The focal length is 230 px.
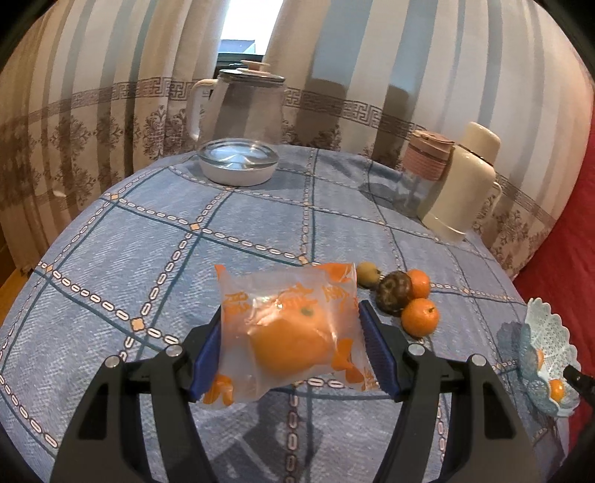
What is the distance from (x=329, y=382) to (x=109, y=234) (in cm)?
25.3

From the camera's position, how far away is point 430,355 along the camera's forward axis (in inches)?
2.64

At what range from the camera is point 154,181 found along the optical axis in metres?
0.280

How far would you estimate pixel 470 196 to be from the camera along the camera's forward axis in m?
0.336

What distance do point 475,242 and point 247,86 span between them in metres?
0.573

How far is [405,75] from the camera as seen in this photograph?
1.365 ft

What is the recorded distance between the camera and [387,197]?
1.540 ft

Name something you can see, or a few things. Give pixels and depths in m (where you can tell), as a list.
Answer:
- dark fruit (393, 291): 0.208 m
- glass kettle (245, 107)
- pink-lidded jar (427, 164): 0.346 m
- cream thermos (461, 186): 0.339 m

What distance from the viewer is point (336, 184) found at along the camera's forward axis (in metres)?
0.450

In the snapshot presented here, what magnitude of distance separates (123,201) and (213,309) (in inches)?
7.51

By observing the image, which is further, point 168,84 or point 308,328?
point 168,84

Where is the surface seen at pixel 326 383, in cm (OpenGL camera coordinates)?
(2.4, -10.3, -14.7)

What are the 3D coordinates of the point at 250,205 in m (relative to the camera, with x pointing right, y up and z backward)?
(-0.062, 0.055, -0.310)

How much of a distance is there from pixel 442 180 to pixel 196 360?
1.551ft

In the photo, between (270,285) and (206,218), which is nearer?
(270,285)

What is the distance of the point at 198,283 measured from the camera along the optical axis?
189mm

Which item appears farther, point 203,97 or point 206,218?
point 203,97

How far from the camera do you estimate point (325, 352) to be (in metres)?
0.086
